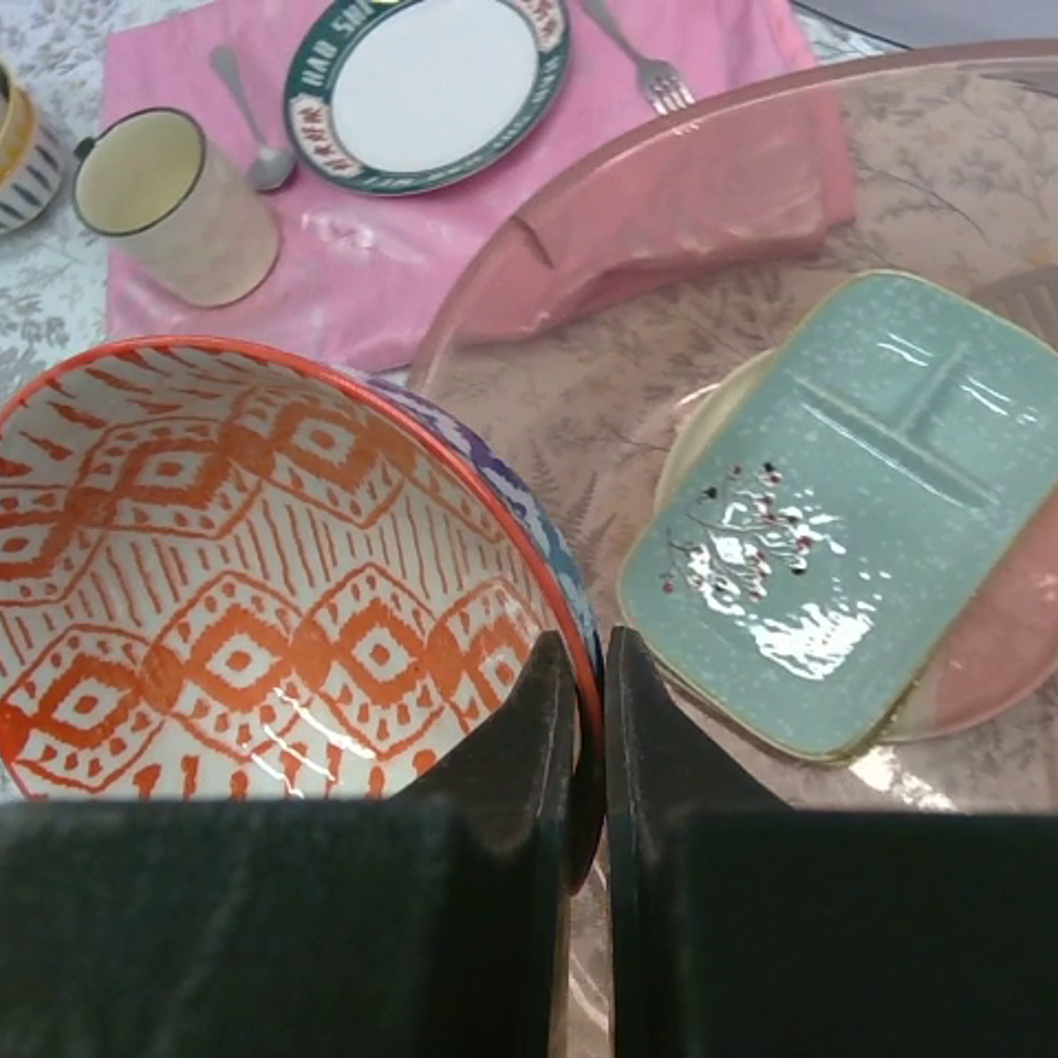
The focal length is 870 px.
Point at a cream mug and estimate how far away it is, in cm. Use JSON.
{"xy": [157, 188], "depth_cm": 53.2}
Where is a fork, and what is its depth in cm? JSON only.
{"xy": [662, 87], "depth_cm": 53.3}
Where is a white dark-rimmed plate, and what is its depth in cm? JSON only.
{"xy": [413, 93], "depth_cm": 57.4}
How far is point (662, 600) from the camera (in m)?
0.403
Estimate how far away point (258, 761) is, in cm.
16.9
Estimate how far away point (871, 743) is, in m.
0.368
